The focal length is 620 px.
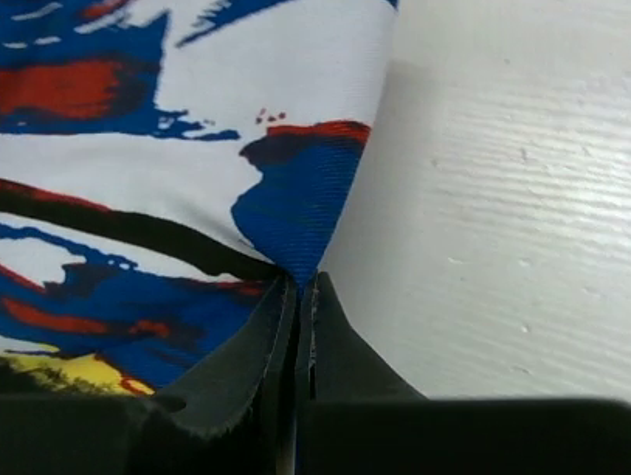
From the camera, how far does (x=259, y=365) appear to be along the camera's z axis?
0.09 metres

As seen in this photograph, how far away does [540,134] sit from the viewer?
0.705 ft

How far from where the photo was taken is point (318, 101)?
157 millimetres

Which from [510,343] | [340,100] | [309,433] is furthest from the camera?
[510,343]

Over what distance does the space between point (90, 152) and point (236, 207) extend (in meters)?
0.07

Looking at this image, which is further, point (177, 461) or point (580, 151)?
point (580, 151)

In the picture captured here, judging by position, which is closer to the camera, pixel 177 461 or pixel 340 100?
pixel 177 461

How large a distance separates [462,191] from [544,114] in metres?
0.04

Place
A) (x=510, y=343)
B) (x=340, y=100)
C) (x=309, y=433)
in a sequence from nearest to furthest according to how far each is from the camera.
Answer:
1. (x=309, y=433)
2. (x=340, y=100)
3. (x=510, y=343)

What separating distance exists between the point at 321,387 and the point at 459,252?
144mm

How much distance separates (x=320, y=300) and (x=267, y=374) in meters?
0.04

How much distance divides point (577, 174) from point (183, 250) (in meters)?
0.14

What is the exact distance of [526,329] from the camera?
20.6 cm

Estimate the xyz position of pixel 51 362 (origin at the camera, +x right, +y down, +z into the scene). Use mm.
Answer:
(-82, 39, 195)

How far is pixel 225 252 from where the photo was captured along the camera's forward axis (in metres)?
0.17

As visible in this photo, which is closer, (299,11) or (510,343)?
(299,11)

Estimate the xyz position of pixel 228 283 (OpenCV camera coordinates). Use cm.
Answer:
(-2.3, 1.2, 16.4)

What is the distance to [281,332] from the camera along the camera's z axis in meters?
0.10

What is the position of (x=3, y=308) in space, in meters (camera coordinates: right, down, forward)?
(-0.104, 0.023, 0.206)

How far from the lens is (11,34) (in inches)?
9.18

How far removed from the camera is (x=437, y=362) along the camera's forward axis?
0.21 meters

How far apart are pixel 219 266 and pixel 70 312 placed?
0.06m

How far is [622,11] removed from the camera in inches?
8.46
